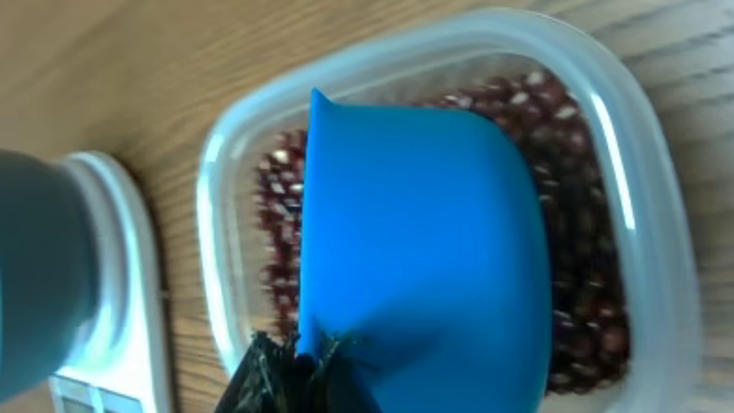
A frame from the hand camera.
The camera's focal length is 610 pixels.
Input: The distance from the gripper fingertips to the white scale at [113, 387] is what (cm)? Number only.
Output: 35
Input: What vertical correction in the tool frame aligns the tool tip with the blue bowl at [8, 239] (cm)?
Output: down: 10
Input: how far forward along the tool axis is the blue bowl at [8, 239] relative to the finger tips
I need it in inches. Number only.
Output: 8
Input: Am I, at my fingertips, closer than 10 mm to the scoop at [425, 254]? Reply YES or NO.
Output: NO
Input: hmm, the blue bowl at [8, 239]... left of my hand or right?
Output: left
